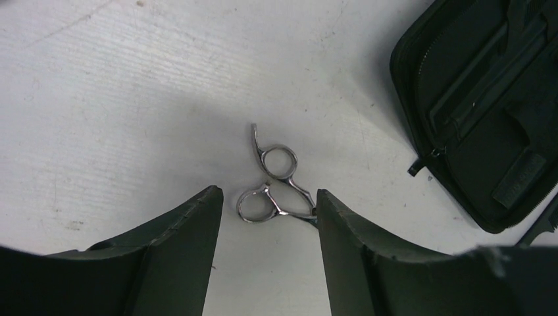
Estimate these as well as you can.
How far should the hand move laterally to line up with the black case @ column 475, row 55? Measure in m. Right 0.144 meters.
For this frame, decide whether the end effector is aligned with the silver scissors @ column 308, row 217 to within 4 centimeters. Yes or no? No.
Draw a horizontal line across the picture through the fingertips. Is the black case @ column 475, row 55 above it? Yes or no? Yes.
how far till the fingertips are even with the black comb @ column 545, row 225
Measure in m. 0.056 meters.
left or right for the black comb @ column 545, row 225 Right.
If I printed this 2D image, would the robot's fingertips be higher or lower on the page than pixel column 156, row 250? Higher.
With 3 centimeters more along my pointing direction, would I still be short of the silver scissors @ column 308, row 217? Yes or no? No.
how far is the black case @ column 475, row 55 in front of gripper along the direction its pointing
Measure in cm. 10.4 centimeters.
